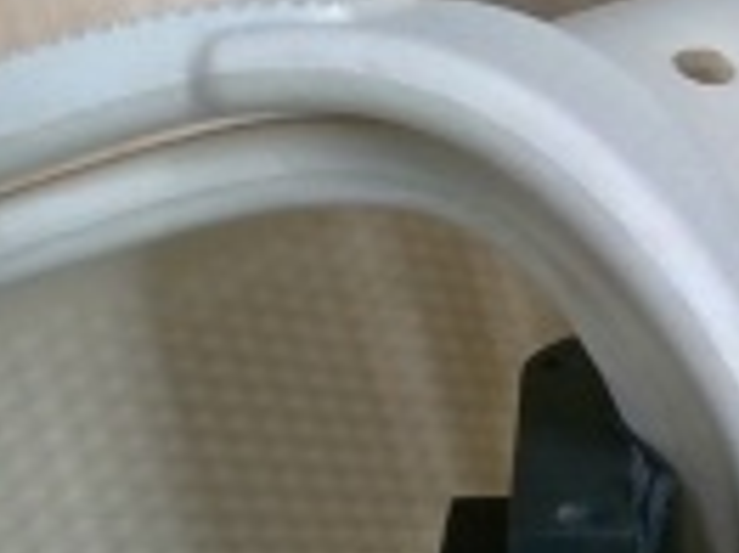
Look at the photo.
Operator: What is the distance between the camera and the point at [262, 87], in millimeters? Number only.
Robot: 86
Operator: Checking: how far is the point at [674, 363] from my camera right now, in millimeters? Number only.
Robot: 84
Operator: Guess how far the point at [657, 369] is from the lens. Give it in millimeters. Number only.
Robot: 85
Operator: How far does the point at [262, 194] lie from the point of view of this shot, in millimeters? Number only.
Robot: 90
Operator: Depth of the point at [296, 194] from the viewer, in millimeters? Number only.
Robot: 90
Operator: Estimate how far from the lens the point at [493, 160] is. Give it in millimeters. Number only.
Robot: 84
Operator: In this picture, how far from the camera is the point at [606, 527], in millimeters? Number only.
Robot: 76
